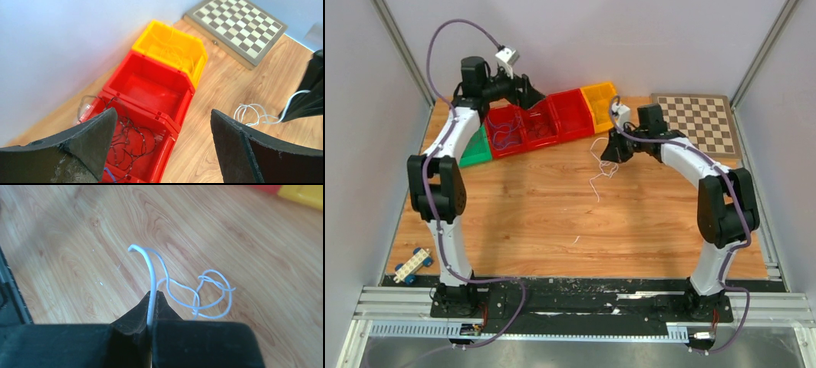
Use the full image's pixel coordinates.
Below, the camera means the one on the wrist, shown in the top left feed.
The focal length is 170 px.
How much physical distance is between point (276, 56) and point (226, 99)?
286 millimetres

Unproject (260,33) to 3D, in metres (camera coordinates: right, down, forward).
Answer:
(0.334, -0.206, 0.568)

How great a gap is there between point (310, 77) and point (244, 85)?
0.719 ft

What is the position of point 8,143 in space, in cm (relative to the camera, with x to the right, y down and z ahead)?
(-31.0, 10.0, 32.5)

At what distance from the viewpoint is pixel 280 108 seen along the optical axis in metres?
0.47

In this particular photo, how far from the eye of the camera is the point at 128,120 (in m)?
0.37

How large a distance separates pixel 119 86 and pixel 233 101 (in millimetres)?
305

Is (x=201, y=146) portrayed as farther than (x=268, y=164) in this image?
Yes

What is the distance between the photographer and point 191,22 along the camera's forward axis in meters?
0.56

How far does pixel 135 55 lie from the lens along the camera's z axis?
0.38 metres

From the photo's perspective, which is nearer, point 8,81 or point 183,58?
point 8,81

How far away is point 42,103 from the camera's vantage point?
1.080ft

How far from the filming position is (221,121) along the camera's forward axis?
0.12 m

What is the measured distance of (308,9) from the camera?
60.7 cm

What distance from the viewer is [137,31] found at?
1.395ft

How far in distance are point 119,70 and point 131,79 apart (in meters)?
0.08

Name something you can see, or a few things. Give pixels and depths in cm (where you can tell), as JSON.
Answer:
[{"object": "loose black cable", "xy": [136, 129]}, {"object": "yellow bin", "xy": [146, 42], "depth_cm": 43.6}, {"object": "thin yellow cable", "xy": [176, 51]}, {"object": "red bin", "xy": [173, 143], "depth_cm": 34.1}]

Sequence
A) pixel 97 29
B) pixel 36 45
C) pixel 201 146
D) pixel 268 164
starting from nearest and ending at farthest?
pixel 268 164 < pixel 36 45 < pixel 97 29 < pixel 201 146
